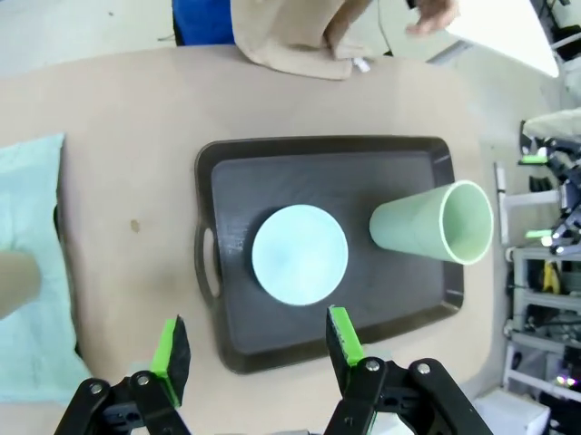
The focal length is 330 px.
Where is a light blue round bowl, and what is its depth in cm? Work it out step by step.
Pixel: (300, 254)
Edge pixels: (265, 289), (335, 219)
Span in the image = √((335 − 265)² + (289 − 219)²) = 99 px
Physical span ≈ 11.5 cm
Distance = focal length × physical span / span in the image = 330 × 11.5 / 99 = 38.3 cm
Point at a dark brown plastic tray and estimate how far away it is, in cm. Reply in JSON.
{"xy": [236, 181], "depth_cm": 41.0}
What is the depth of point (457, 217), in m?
0.364
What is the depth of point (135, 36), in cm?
114.1
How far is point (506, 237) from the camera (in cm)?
169.8
